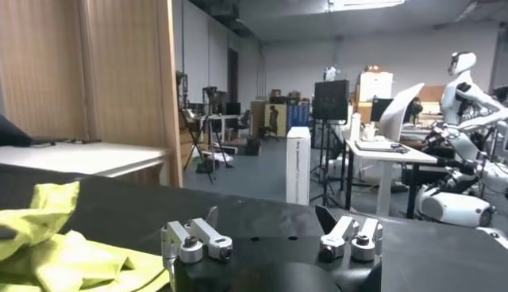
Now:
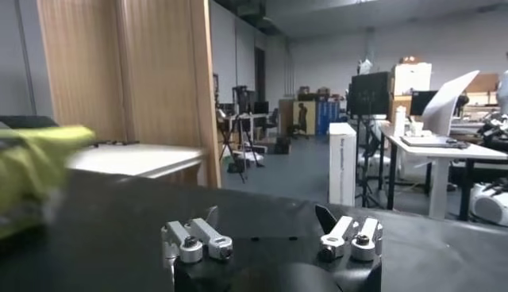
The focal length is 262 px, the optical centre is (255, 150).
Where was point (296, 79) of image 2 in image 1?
[268, 82]
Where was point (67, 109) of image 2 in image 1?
[21, 104]
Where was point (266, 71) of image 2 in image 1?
[238, 72]
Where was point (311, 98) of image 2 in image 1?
[282, 101]
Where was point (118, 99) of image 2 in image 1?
[80, 96]
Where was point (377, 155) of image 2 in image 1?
[340, 158]
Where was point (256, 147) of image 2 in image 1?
[226, 148]
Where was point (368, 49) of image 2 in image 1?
[337, 57]
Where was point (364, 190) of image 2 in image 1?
[325, 191]
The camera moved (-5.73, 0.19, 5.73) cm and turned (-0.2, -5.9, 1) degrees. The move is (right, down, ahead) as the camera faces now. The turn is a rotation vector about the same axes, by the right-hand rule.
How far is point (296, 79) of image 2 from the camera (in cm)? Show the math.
Same point in image 1: (268, 82)
Lens distortion: small
With the camera's turn undone = (268, 82) rotated by (0.2, 5.9, -1) degrees = (294, 80)
Parallax in x = 294 − 296 = -2 px, too small to triangulate
Depth by eye ≈ 820.9 cm
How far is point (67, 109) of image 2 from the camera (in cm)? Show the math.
Same point in image 1: (21, 104)
Lens distortion: small
With the camera's turn undone = (21, 104) rotated by (0.2, 5.9, -1) degrees = (65, 110)
Parallax in x = 65 − 67 = -2 px, too small to triangulate
Depth by eye ≈ 190.6 cm
